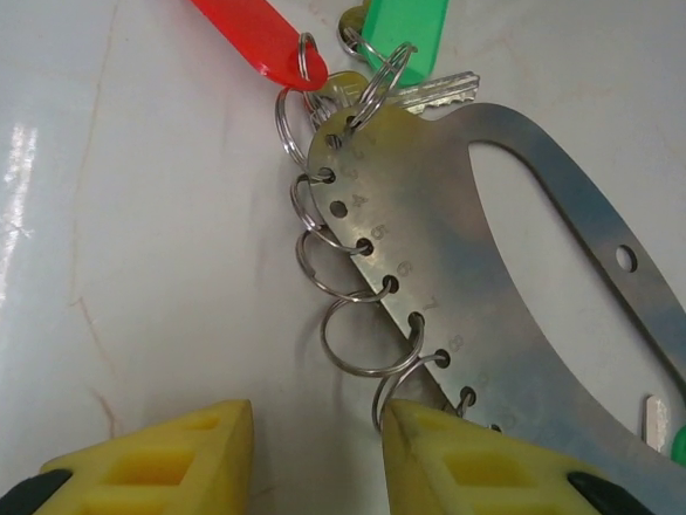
Is it untrue that the red plastic tag at column 261, row 35 is not left of the green key tag at column 406, row 12?
yes
Counting objects from the left edge of the photo, would the red plastic tag at column 261, row 35 be counted before the green key tag at column 406, row 12?
yes
